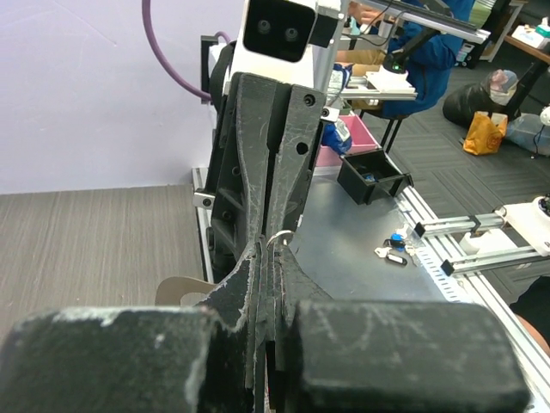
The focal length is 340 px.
point (508, 104) vs point (423, 46) closest = point (423, 46)
distance camera to point (427, 40) = 1.23 meters
point (504, 84) camera distance = 2.69 meters
